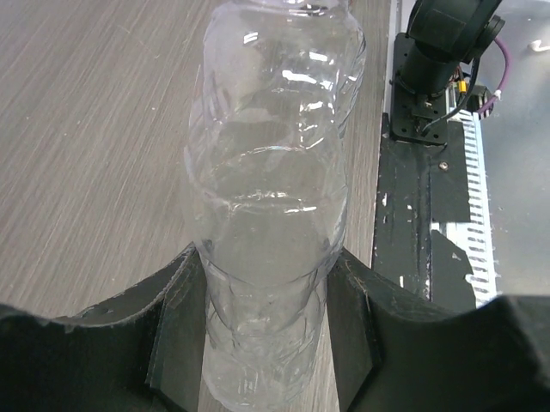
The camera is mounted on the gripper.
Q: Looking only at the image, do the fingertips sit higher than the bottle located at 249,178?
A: No.
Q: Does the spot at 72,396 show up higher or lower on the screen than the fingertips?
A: The spot at 72,396 is lower in the frame.
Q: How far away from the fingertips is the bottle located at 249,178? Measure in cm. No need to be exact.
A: Distance from the fingertips to the bottle located at 249,178: 5 cm.
